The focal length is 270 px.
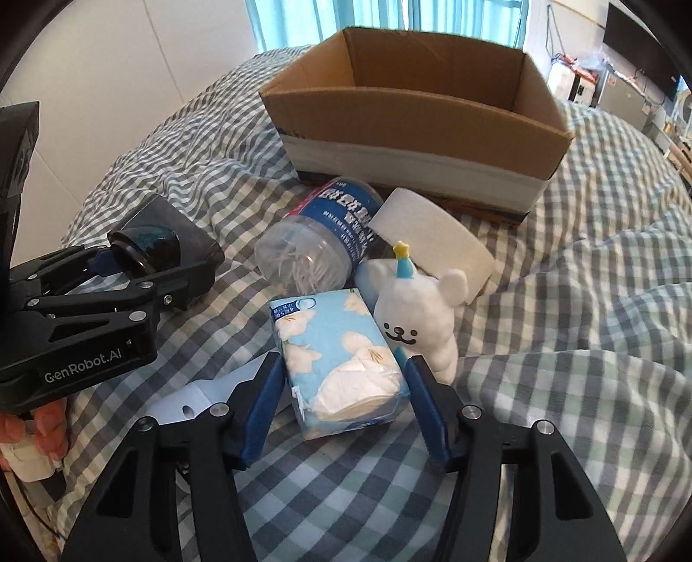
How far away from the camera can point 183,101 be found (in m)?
0.498

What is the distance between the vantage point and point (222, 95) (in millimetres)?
342

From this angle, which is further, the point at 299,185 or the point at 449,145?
the point at 299,185

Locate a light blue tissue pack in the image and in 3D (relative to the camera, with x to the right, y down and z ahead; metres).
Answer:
(337, 359), at (-0.003, 0.029, 0.108)

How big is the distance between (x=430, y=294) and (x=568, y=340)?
0.107 metres

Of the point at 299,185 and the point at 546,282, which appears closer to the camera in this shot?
the point at 546,282

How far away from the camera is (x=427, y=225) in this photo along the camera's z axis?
128 millimetres

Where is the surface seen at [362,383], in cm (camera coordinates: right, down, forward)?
(0.7, 3.7, 10.1)

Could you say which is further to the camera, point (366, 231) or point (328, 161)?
point (328, 161)

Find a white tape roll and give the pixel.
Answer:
[433, 238]

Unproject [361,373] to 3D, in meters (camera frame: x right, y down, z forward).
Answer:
(0.006, 0.033, 0.104)

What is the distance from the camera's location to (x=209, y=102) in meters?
0.382

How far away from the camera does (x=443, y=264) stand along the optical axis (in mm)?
125

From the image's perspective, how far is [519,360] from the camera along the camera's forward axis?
120 mm

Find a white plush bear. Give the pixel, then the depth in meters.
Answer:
(415, 324), 0.121 meters

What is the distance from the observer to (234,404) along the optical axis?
0.258ft

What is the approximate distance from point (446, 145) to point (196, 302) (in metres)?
0.189

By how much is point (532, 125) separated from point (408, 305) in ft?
0.426

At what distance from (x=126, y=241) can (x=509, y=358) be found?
222mm

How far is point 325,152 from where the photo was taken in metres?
0.187

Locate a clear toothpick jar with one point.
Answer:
(320, 242)
